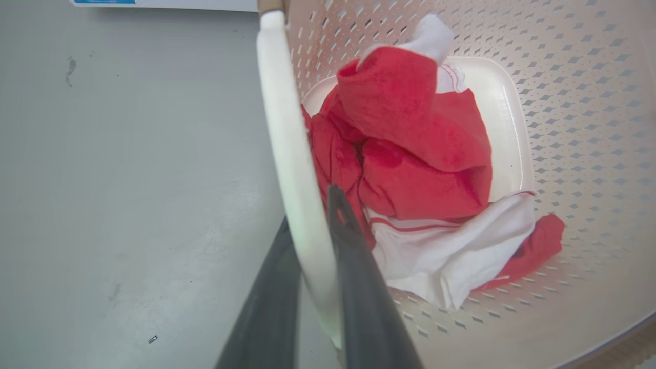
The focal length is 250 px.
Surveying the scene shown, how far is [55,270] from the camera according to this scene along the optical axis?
0.968ft

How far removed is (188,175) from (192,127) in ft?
0.223

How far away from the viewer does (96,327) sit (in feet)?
0.947

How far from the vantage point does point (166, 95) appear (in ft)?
1.172

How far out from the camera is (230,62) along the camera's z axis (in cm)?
37.8

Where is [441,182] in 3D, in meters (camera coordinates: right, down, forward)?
(0.098, 0.006, 0.216)

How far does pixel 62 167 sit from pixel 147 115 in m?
0.129

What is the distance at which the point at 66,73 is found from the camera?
1.125 feet

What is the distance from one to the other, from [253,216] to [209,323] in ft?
0.462

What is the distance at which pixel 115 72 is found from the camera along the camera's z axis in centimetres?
35.2

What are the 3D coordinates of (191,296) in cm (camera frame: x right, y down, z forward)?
(-17.1, 15.4, 31.1)

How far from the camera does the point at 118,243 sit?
31.2cm

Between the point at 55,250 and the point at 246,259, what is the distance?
0.242 meters

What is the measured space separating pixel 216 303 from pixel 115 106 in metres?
0.306

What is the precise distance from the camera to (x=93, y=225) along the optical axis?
312mm

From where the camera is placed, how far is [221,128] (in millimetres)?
360

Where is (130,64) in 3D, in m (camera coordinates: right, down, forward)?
(-0.287, -0.161, 0.357)

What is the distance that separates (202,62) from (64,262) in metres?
0.322
